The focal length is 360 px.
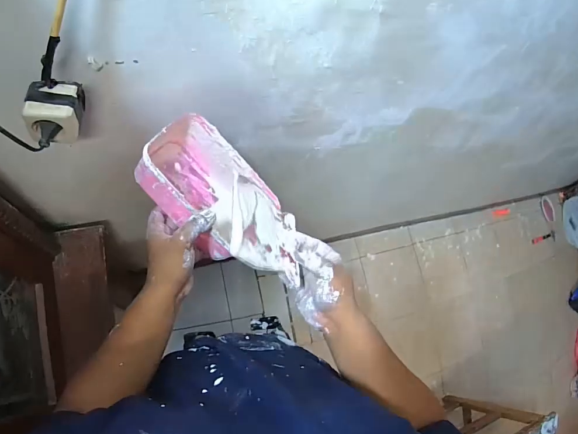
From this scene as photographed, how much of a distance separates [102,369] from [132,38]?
0.394 meters

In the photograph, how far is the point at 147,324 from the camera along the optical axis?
0.377 meters

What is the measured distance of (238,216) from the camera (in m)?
0.375

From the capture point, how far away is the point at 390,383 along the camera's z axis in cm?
39.3

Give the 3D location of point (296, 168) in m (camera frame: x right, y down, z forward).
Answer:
(0.020, -0.108, 0.813)

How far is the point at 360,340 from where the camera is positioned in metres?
0.399

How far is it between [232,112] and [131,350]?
400mm

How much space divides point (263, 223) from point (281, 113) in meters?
0.274

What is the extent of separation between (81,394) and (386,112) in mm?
703

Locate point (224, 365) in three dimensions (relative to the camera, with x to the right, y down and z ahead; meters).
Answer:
(-0.063, 0.158, 0.358)

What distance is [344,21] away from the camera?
1.412ft

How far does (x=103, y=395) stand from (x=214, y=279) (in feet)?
3.531

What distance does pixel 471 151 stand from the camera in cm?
102.4

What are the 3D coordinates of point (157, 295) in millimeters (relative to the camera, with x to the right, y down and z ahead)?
(-150, 91, 388)

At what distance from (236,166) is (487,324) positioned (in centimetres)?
186.2

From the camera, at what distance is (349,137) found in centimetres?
74.9

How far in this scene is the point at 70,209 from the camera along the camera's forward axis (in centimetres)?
69.1

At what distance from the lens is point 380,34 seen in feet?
1.545
